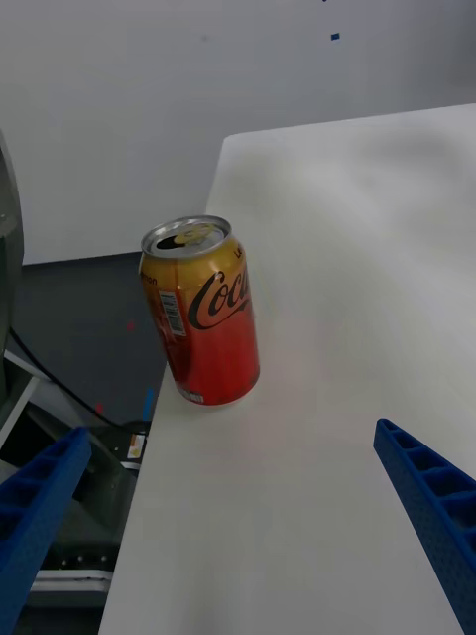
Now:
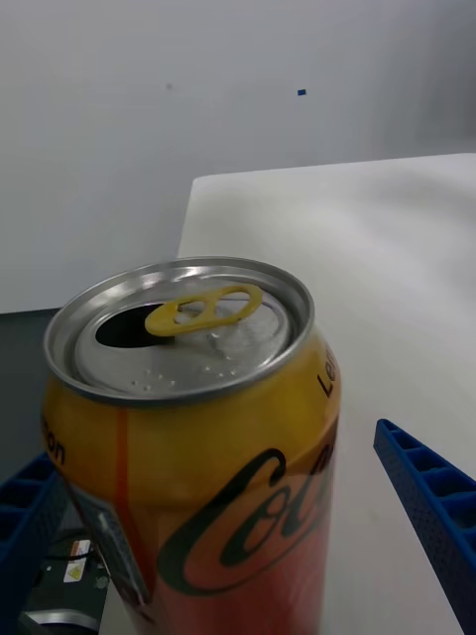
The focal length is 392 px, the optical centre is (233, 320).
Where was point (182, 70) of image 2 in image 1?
[216, 22]
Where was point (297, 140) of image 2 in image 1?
[329, 87]
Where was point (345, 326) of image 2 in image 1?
[316, 255]
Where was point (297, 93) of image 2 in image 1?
[330, 39]
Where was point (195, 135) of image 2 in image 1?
[230, 87]
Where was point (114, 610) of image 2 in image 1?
[167, 382]
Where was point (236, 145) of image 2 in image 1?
[269, 95]
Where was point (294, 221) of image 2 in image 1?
[300, 176]
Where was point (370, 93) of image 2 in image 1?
[404, 34]
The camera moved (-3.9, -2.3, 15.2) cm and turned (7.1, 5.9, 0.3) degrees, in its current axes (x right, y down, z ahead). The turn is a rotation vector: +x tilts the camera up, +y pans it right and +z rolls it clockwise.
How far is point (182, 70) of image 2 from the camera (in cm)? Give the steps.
Match in image 1: (216, 22)
Lens distortion: too large to triangulate
Estimated depth ≈ 141.5 cm
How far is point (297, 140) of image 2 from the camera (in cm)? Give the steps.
Match in image 1: (329, 87)
Lens distortion: small
Without the rotation = (329, 87) rotated by (-7.1, -5.9, -0.3) degrees = (282, 152)
Parallax in x = 282 − 297 = -15 px
Pixels from centre = 282 − 233 = 49 px
Depth = (focal length × move right − pixels from centre × move ahead) / parallax = (392 × (-3.9) − 49 × 15.2) / (-15) = (-1528.8 − 744.8) / (-15) = -2273.6 / (-15) = 151.6 cm
